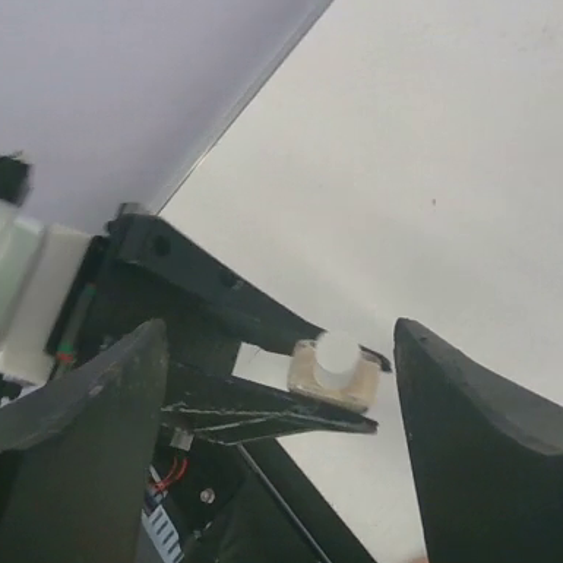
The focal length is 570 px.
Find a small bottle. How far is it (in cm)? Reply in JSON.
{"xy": [331, 370], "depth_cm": 22.2}
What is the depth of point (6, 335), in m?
0.188
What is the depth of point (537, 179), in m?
0.509
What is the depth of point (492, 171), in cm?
53.2
